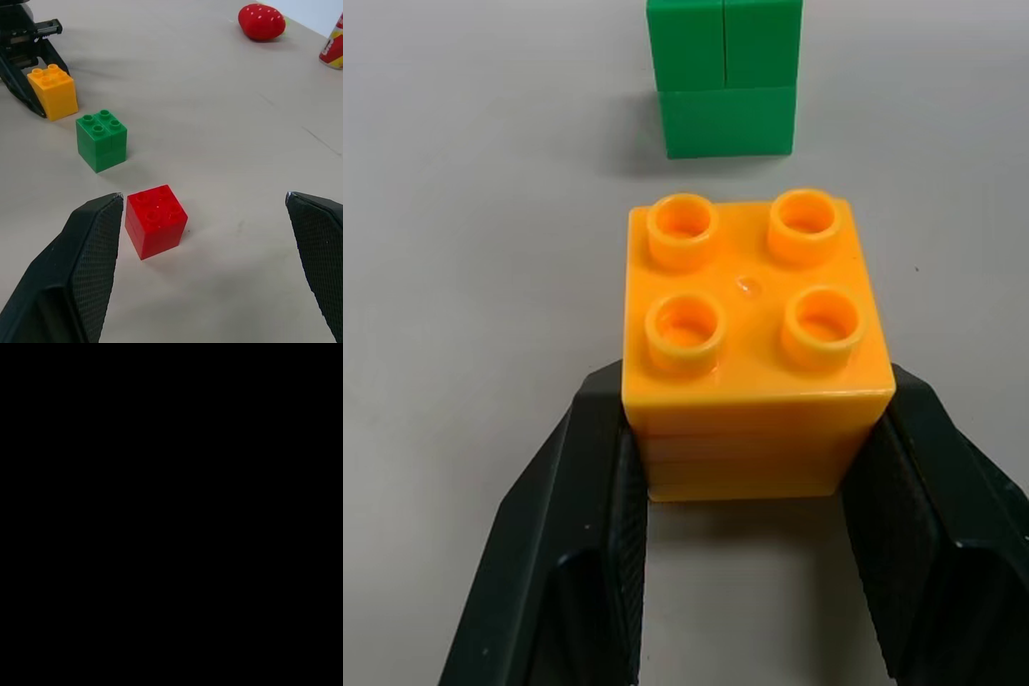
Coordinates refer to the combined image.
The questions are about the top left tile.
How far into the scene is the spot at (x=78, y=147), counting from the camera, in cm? approximately 25.6 cm
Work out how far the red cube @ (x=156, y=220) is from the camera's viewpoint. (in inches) approximately 6.6 in
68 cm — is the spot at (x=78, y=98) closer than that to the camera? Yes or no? yes
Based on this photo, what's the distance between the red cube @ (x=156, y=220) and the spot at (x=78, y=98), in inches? approximately 7.7 in
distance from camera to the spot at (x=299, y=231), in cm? approximately 9.3 cm
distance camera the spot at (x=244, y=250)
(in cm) approximately 20.5 cm
